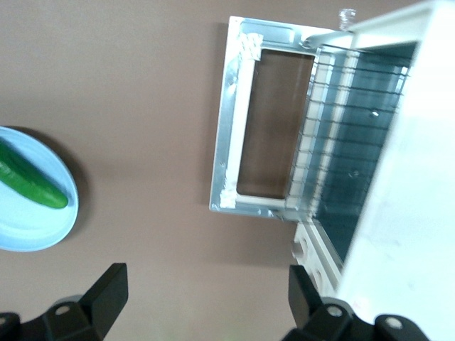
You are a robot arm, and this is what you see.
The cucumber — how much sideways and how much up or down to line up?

left: 12.6 inches, up: 0.5 inches

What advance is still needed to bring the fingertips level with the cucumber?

approx. 10.6 inches

